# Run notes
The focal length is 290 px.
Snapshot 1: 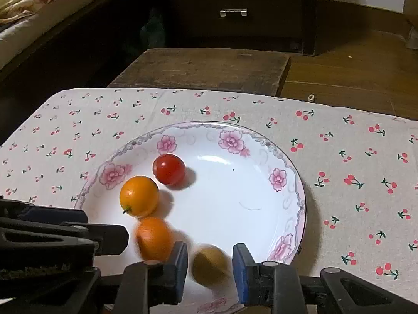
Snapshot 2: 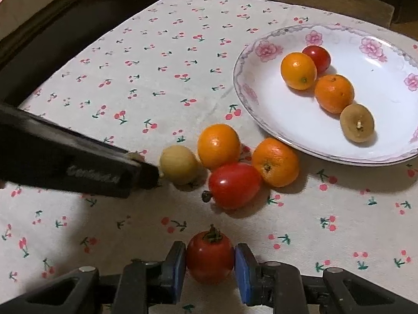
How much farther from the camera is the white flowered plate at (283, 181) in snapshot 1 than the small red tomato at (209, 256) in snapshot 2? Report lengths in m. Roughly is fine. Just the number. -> 0.09
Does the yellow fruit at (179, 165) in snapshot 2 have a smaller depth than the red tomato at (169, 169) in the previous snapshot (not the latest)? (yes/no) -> yes
